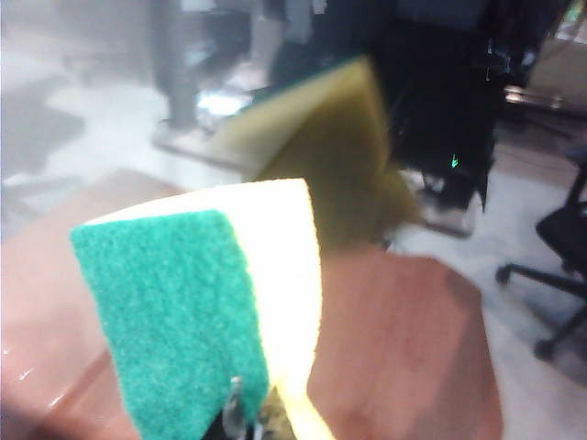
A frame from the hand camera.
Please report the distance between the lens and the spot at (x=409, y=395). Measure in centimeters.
53 cm

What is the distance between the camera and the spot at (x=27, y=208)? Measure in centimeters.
69 cm

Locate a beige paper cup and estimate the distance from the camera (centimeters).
I don't see the beige paper cup anywhere in the frame.

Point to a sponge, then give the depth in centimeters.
(x=184, y=312), 10 cm

